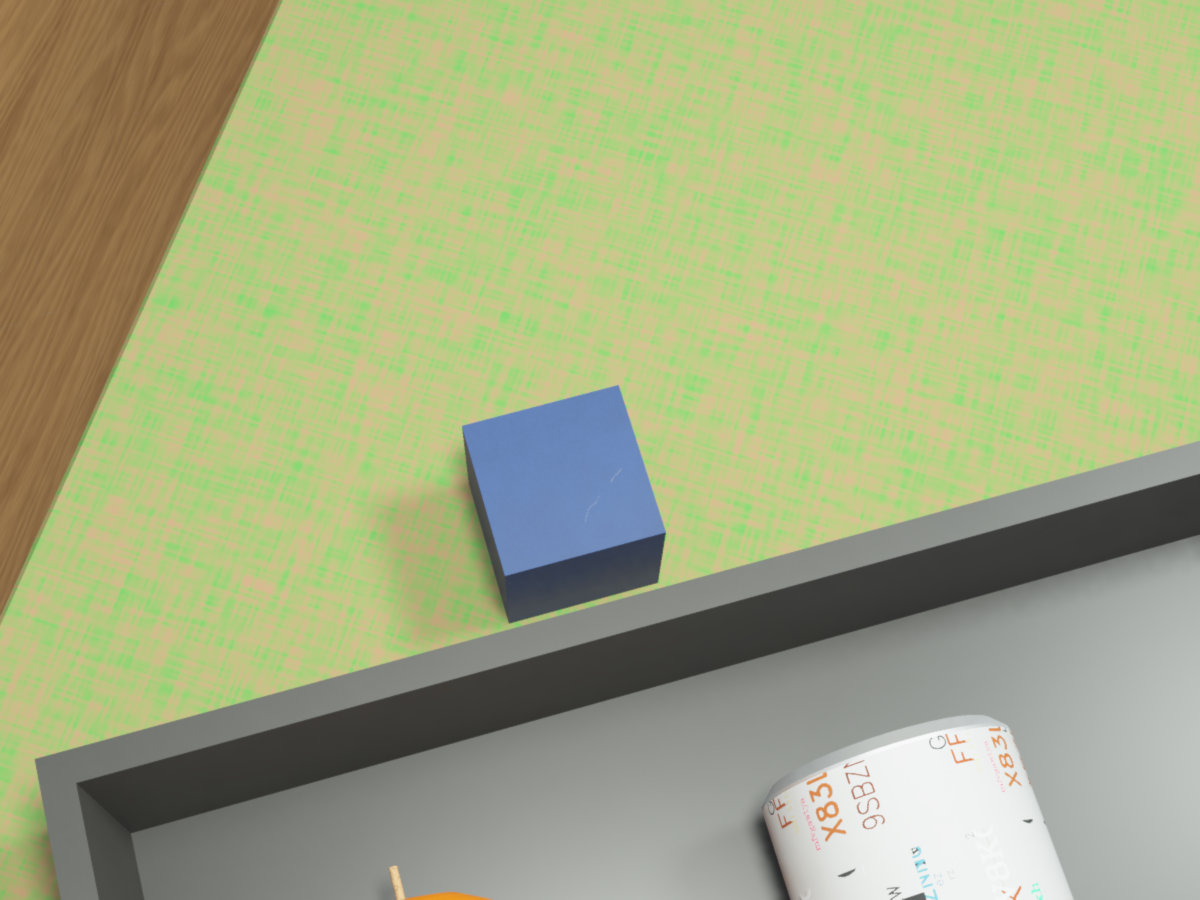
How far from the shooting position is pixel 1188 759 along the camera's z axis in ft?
1.97

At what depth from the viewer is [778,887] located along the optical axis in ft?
1.92

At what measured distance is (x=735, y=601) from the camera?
54.2 cm

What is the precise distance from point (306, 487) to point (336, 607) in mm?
42

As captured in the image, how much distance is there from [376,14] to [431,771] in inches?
10.77

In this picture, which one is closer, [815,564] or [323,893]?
[815,564]

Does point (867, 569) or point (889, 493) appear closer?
point (867, 569)

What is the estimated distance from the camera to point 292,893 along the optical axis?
0.58 metres

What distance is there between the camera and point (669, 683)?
0.61 metres

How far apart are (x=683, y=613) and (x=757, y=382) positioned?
0.428ft

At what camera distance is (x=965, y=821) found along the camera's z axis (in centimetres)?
52.0

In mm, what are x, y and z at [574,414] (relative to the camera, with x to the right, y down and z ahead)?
(-8, -11, 589)

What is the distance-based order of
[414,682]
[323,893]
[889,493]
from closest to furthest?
[414,682] < [323,893] < [889,493]

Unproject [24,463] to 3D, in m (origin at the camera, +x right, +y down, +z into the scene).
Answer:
(-0.374, 0.009, 1.275)

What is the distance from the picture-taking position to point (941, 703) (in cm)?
60.6

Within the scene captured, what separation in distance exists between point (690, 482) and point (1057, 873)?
175mm

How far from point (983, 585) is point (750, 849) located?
10.9 centimetres

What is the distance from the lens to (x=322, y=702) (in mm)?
529

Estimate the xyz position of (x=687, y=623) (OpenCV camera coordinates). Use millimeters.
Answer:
(24, 48, 549)

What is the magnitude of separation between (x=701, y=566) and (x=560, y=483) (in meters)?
0.07

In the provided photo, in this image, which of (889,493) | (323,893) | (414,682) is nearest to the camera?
(414,682)

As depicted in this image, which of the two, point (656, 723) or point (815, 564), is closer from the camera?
point (815, 564)

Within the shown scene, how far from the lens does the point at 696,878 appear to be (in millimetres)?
585
